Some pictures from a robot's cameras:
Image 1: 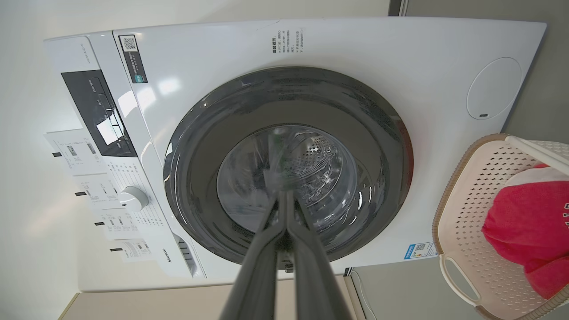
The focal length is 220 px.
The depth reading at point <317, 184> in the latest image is 48 centimeters.
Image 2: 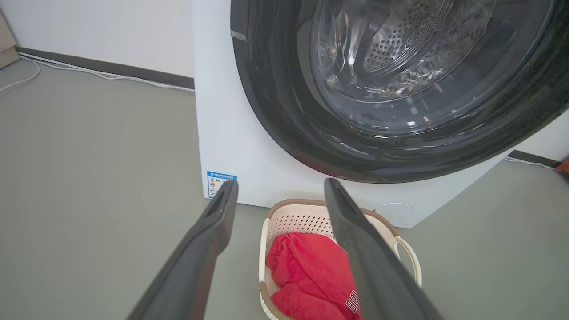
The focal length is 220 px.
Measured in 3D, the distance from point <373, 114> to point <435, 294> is 48 centimeters.
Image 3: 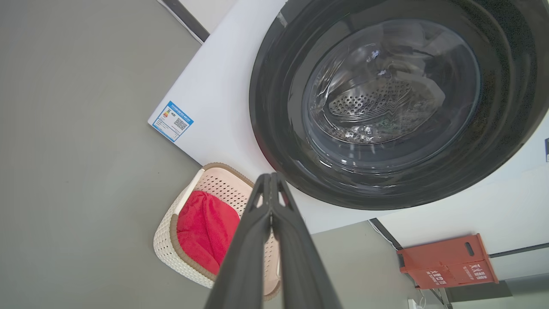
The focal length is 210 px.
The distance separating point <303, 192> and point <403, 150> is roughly 24 centimeters.
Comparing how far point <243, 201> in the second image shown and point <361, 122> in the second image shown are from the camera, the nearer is point <361, 122> in the second image shown.
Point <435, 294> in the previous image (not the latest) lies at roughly 50 centimeters from the camera.
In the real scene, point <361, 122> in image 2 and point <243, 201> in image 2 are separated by 35 centimeters, point to point.
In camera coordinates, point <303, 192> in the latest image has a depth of 50 centimeters.
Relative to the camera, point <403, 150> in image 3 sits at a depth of 44 centimeters.
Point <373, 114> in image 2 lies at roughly 36 centimeters from the camera.
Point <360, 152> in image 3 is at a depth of 46 centimeters.
